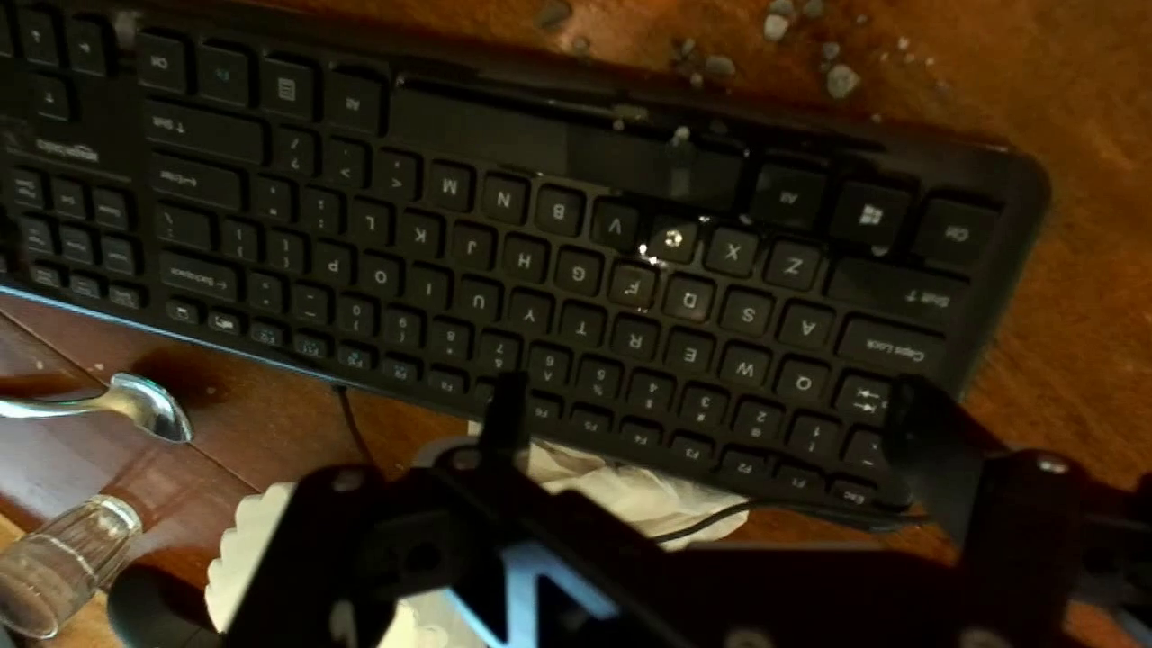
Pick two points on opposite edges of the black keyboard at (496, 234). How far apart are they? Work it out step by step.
Real span ≈ 13.2 cm
Opposite edges: (459, 414), (532, 60)
Apparent span = √((532 - 459)² + (414 - 60)²) = 361 px
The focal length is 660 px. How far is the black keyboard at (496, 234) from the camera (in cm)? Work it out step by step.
Distance from the camera = focal length · real span / apparent span = 660 · 13.2 / 361 = 24.1 cm
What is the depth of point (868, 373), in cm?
21.2
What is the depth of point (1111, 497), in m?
0.12
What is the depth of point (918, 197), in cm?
19.0
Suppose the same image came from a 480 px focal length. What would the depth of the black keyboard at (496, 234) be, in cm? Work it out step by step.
Distance from the camera = focal length · real span / apparent span = 480 · 13.2 / 361 = 17.6 cm
